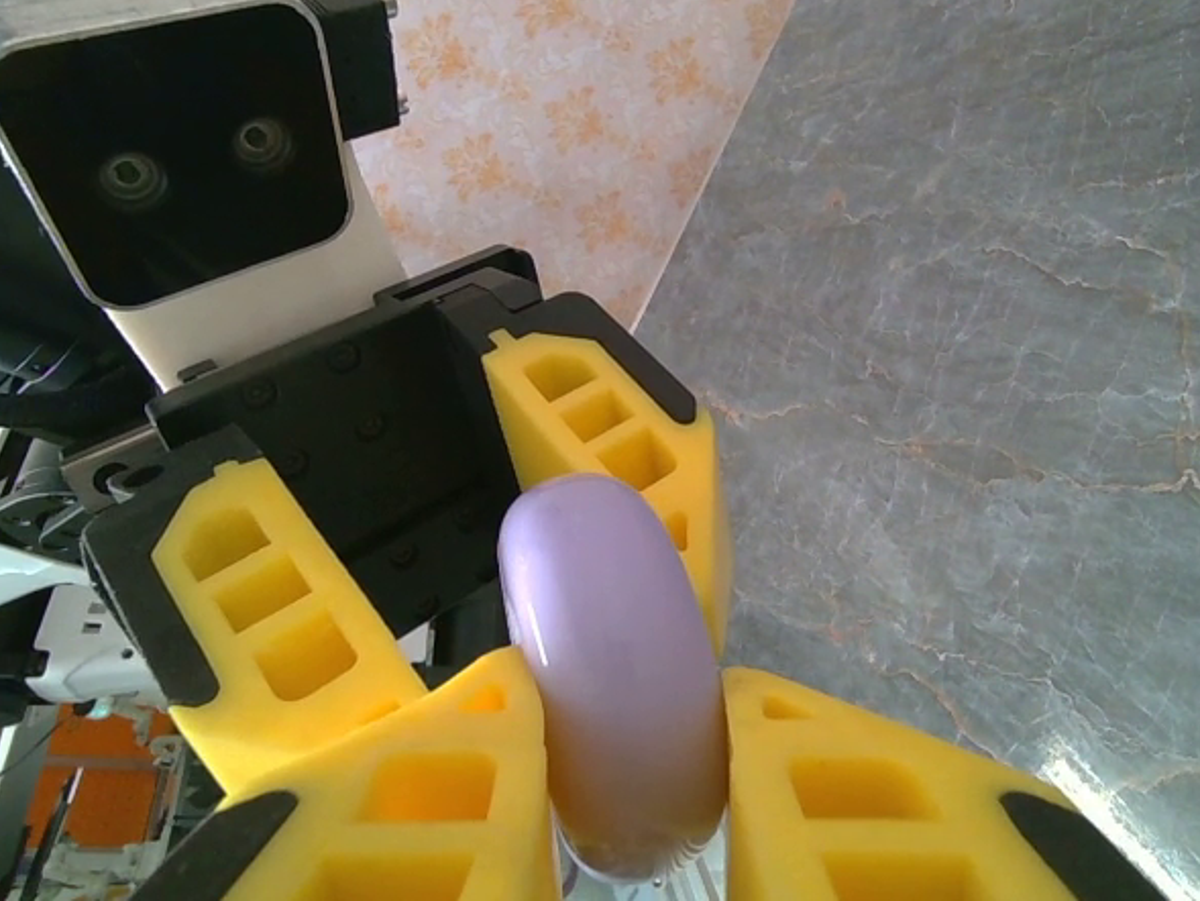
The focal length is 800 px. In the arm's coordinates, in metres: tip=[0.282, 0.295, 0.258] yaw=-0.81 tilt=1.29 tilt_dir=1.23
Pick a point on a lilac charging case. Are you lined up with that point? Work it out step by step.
Lilac charging case: at (597, 596)
Spot straight below the gripper: (649, 704)
Error right in the picture: about 0.013 m, after correcting for the viewing angle (in raw pixels, the point is left of the landing spot)
Error up in the picture: about 0.007 m
Picture right, in the arm's axes = (cos(yaw), sin(yaw)) = (cos(-0.81), sin(-0.81)) = (0.689, -0.724)
Picture up, in the arm's axes = (-sin(yaw), cos(yaw)) = (0.724, 0.689)
Move = error right * picture right + error up * picture up = 0.013 * (0.689, -0.724) + 0.007 * (0.724, 0.689) = (0.014, -0.005) m
Goal = tip + move = (0.282, 0.295) + (0.014, -0.005) = (0.296, 0.290) m
Distance to move = sqrt(0.014^2 + (-0.005)^2) = 0.015 m
Lined up (within 0.02 m)? 0.015 < 0.02, so yes
